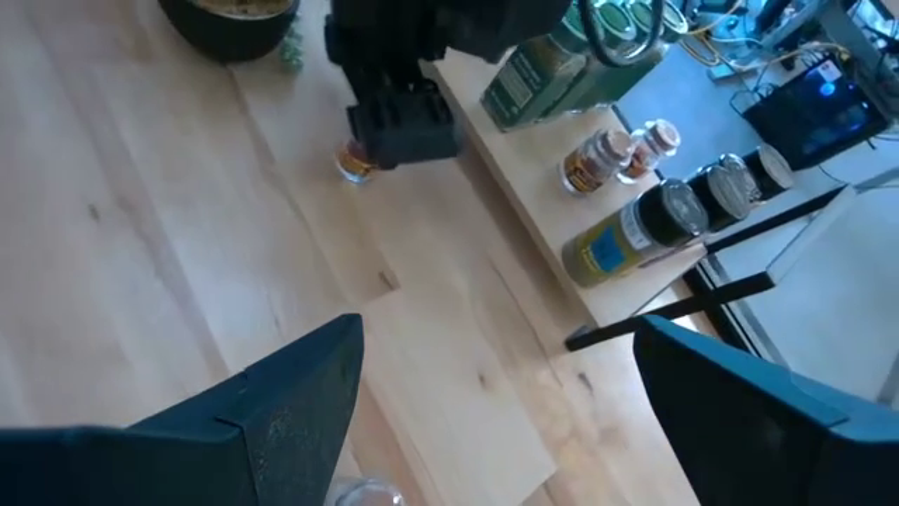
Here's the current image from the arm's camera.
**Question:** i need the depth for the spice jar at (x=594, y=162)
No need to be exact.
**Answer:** 0.39 metres

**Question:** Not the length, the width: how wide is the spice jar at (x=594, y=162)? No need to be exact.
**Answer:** 0.04 metres

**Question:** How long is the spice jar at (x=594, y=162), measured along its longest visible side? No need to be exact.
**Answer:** 0.07 metres

